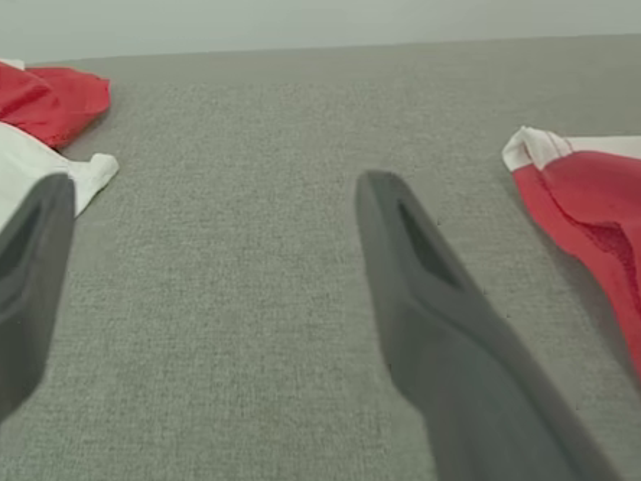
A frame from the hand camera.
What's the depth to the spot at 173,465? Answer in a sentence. I'd estimate 23.6 centimetres.
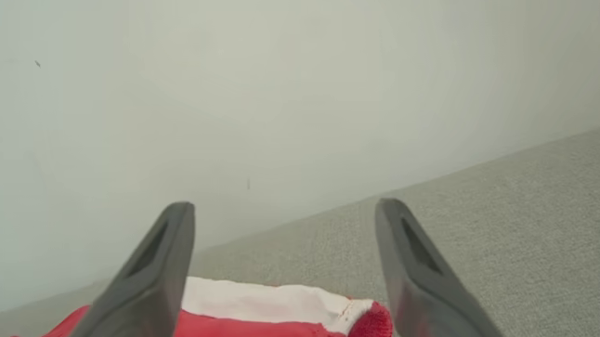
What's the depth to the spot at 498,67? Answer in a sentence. I'd estimate 56.1 centimetres.
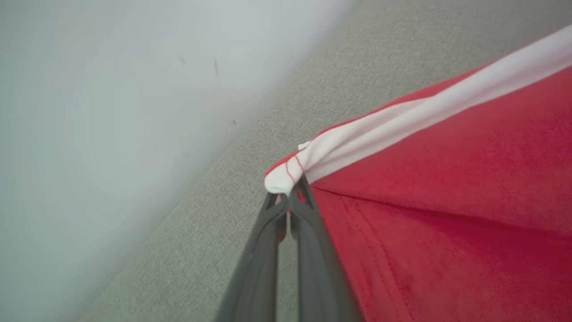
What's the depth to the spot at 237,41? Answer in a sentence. I'd estimate 32.7 centimetres.
